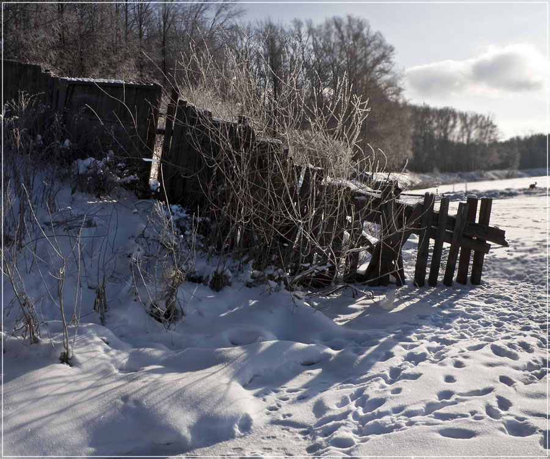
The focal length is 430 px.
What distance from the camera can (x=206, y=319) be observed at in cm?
411

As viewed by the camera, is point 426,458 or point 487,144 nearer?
point 426,458

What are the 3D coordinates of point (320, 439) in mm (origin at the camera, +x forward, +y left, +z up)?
(2568, -275, -1265)

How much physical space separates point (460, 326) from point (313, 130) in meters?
2.49

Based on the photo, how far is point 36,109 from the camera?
660 cm

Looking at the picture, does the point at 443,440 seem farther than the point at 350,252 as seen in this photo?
No

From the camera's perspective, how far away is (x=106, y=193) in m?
5.55

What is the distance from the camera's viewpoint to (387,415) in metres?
2.75

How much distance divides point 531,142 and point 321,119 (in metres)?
85.6

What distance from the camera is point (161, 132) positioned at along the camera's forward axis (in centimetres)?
612

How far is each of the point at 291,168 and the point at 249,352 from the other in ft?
6.81

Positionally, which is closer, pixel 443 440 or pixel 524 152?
pixel 443 440

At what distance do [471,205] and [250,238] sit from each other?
117 inches

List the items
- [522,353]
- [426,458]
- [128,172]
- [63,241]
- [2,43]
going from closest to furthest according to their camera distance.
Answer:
[426,458] < [522,353] < [63,241] < [128,172] < [2,43]

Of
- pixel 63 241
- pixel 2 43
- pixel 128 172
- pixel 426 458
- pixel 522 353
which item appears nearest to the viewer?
pixel 426 458

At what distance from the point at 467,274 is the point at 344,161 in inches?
108

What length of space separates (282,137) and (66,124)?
151 inches

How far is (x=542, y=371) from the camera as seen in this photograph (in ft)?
11.1

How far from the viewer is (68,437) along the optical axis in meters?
2.44

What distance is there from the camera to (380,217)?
5.29m

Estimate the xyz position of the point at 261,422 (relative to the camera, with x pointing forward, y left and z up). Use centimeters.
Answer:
(273, 8, -124)

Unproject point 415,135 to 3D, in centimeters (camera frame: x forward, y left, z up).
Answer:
(6481, -2146, 1434)

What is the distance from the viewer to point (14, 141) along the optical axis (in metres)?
5.66
